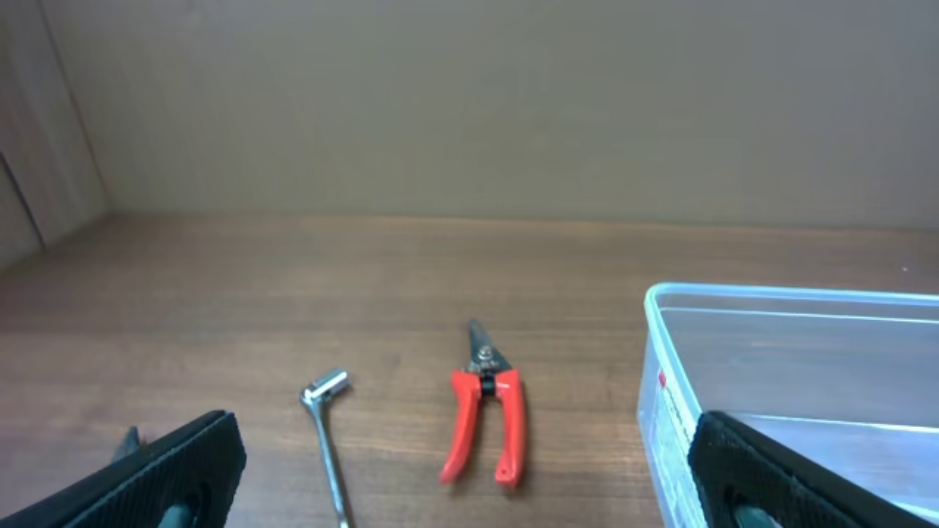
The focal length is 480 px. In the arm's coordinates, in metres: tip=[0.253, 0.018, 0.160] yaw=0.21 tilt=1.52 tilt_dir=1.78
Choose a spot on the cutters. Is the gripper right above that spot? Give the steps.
Cutters: pixel (511, 417)
Where the gripper would land: below the picture
Offset right in the picture ~ 0.028 m
Offset up in the picture ~ 0.158 m
Picture right, in the arm's axes = (cos(yaw), sin(yaw)) = (cos(0.21), sin(0.21)) = (0.978, 0.208)
Picture up, in the arm's axes = (-sin(yaw), cos(yaw)) = (-0.208, 0.978)
Move = offset right * picture right + offset up * picture up = 0.028 * (0.978, 0.208) + 0.158 * (-0.208, 0.978) = (-0.005, 0.160) m
Target = tip + move = (0.253, 0.018) + (-0.005, 0.160) = (0.248, 0.178) m
Distance to move = sqrt((-0.005)**2 + 0.160**2) = 0.160 m
Lined up (within 0.02 m)? 0.160 >= 0.02, so no
